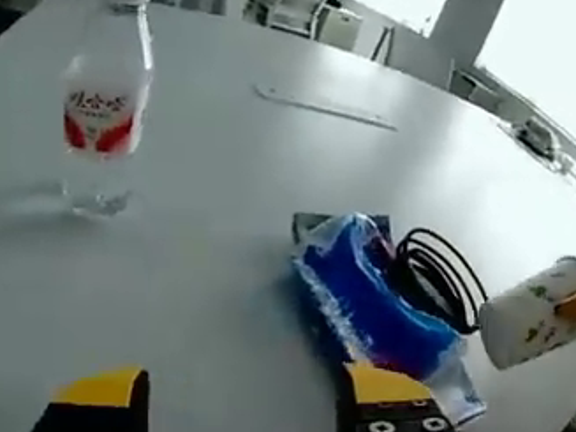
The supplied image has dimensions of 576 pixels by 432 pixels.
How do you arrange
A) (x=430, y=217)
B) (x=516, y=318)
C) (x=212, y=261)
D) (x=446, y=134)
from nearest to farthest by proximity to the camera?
(x=516, y=318), (x=212, y=261), (x=430, y=217), (x=446, y=134)

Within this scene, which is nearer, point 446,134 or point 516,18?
point 446,134

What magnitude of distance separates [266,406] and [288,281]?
10.4 cm

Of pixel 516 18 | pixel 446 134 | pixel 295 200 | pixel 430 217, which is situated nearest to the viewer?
pixel 295 200

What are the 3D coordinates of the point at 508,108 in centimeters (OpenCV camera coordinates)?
(167.8, -78.1, 236.2)

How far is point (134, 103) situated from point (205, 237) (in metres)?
0.120

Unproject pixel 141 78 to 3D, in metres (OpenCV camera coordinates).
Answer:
(-0.084, -0.081, 0.195)

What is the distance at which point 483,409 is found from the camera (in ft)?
0.739

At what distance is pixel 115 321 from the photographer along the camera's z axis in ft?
0.648

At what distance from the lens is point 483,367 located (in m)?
0.285

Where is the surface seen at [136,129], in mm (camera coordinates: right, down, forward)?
(-94, -54, 214)

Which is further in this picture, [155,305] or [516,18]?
[516,18]

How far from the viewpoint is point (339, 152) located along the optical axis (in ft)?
1.630

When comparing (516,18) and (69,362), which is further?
(516,18)

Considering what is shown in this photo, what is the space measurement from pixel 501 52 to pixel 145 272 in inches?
124.20

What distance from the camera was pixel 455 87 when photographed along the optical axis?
92.62 inches

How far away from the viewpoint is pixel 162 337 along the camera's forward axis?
204mm

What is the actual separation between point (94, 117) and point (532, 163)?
142.8 cm

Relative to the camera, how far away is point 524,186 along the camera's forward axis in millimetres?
828

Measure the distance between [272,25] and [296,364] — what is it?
11.180ft

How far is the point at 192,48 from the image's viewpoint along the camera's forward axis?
636 millimetres

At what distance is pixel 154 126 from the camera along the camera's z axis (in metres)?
0.375

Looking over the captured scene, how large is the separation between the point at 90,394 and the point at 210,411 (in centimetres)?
11.7
